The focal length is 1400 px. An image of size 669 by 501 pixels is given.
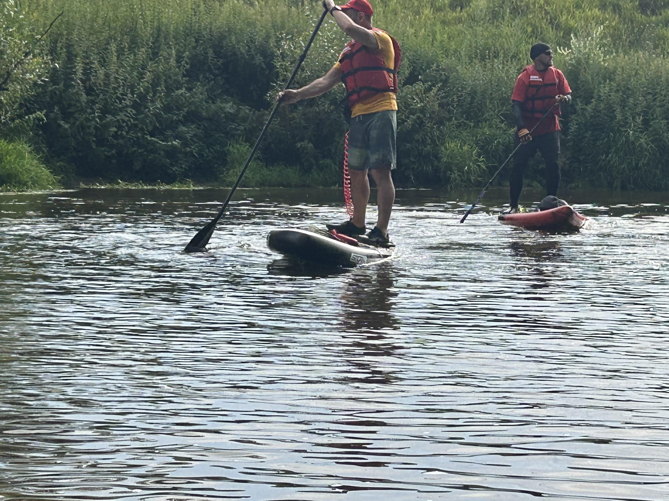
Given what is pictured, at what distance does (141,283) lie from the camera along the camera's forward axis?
1131cm

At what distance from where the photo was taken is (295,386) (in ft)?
21.5

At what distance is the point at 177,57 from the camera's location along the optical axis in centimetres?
2999

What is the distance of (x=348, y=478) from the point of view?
4.71 meters

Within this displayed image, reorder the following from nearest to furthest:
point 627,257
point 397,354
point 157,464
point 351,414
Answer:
point 157,464 → point 351,414 → point 397,354 → point 627,257

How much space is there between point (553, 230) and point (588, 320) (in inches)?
309

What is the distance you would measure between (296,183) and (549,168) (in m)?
10.5

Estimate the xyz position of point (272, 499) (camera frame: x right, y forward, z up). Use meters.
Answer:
(-0.20, 4.42, -0.78)

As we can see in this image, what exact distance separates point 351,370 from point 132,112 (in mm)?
21481

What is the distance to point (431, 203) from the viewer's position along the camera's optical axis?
23.6 metres

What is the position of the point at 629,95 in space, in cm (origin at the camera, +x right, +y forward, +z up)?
(634, 2992, 332)

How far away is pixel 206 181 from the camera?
28.7 metres

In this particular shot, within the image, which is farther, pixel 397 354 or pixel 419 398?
pixel 397 354

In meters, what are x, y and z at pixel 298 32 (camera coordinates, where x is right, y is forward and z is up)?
(-0.77, 30.46, 4.73)

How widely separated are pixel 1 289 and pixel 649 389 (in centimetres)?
568

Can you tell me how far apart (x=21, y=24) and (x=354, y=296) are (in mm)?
18283

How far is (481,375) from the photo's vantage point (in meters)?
6.97

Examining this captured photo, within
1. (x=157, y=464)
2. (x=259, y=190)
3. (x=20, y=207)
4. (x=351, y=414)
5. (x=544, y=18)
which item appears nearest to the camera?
(x=157, y=464)

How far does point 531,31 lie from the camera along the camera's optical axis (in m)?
35.5

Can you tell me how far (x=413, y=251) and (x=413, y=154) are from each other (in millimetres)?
15311

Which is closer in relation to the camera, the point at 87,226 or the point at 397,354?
the point at 397,354

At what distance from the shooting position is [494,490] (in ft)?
14.9

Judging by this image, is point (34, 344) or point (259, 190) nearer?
point (34, 344)
